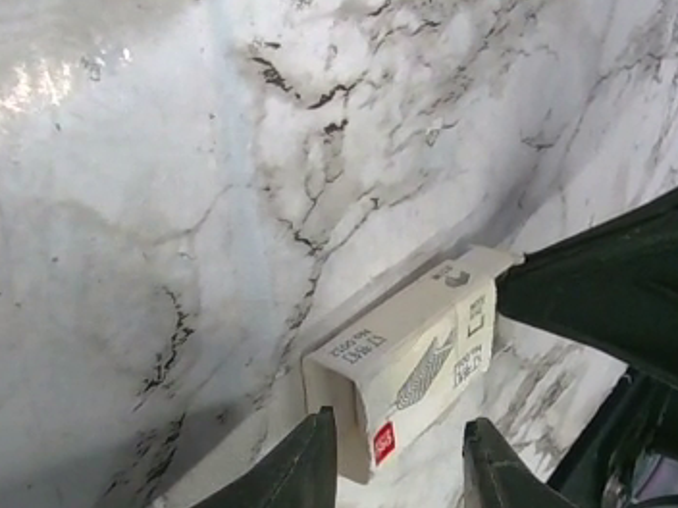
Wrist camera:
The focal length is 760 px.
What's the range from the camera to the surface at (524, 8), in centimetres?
20.0 cm
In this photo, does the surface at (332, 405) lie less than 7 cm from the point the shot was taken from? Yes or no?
No
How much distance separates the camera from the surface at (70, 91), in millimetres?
107 mm
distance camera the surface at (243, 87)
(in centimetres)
13.1 cm
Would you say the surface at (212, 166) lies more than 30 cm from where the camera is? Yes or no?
No
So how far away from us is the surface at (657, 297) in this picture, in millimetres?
187 mm
